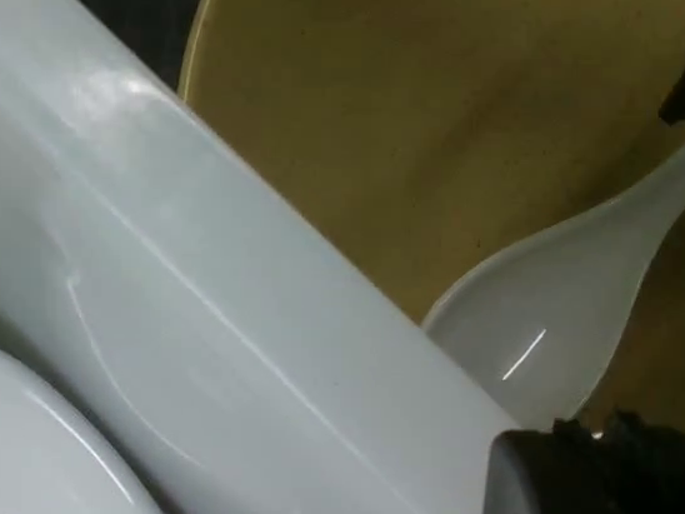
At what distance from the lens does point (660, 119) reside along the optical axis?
1.092 feet

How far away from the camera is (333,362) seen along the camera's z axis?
15.8 cm

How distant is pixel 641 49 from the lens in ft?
1.059

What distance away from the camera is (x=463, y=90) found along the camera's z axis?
0.312 m

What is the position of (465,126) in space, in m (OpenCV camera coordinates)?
(0.033, -0.036, 0.316)

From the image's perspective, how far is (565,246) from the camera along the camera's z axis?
1.038 feet

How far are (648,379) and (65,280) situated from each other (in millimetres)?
180

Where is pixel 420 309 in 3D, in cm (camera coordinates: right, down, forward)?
(2.0, 1.4, 30.7)

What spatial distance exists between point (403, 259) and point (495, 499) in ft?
0.625

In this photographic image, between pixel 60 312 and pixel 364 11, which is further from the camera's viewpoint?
pixel 364 11

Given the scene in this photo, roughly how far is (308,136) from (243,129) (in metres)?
0.034

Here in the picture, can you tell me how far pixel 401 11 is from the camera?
286 mm

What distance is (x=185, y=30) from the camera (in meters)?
0.315

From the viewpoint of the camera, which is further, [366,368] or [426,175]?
[426,175]

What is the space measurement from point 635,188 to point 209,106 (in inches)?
5.69

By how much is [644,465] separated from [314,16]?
17.0cm

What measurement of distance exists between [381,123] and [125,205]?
0.491ft

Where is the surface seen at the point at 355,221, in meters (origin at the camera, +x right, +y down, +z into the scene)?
(0.003, -0.009, 0.300)

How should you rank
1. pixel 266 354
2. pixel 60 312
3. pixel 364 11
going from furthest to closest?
1. pixel 364 11
2. pixel 60 312
3. pixel 266 354

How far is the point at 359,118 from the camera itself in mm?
291

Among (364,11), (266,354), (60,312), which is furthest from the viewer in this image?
(364,11)

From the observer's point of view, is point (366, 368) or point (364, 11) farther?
point (364, 11)

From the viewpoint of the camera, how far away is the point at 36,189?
17.2cm
